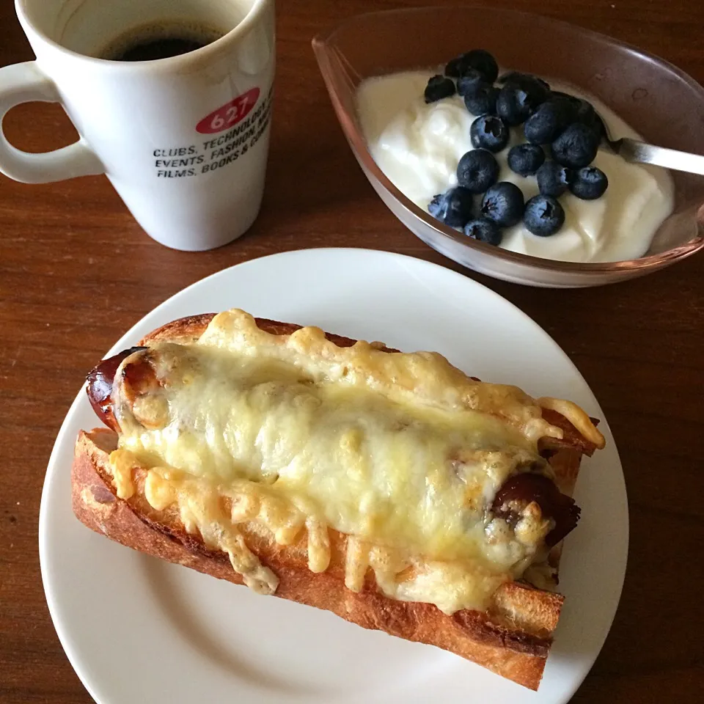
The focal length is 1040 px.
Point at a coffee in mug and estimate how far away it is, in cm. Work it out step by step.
Position in the image: (159, 41)
Opposite edges: (100, 51), (225, 32)
Span in the image = sqrt((225 - 100)^2 + (51 - 32)^2) = 126 px
Physical span: about 4.6 cm
Depth = focal length * physical span / span in the image = 1040 * 4.6 / 126 = 38.0 cm
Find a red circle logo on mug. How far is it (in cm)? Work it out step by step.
Position in the image: (229, 113)
Opposite edges: (199, 132), (259, 92)
Span in the image = sqrt((259 - 199)^2 + (132 - 92)^2) = 72 px
Physical span: about 2.5 cm
Depth = focal length * physical span / span in the image = 1040 * 2.5 / 72 = 36.1 cm
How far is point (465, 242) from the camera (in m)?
0.381
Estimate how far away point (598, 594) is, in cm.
34.1
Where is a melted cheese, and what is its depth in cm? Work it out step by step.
Position in the image: (335, 457)
Opposite edges: (115, 399), (537, 516)
Span in the image = sqrt((537 - 115)^2 + (516 - 399)^2) = 438 px
Physical span: about 13.8 cm
Depth = focal length * physical span / span in the image = 1040 * 13.8 / 438 = 32.8 cm
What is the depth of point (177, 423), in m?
0.333
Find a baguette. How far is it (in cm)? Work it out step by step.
Position in the image: (368, 608)
Opposite edges: (75, 468), (555, 619)
Span in the image = sqrt((555 - 75)^2 + (619 - 468)^2) = 503 px
Physical span: about 16.1 cm
Depth = focal length * physical span / span in the image = 1040 * 16.1 / 503 = 33.3 cm
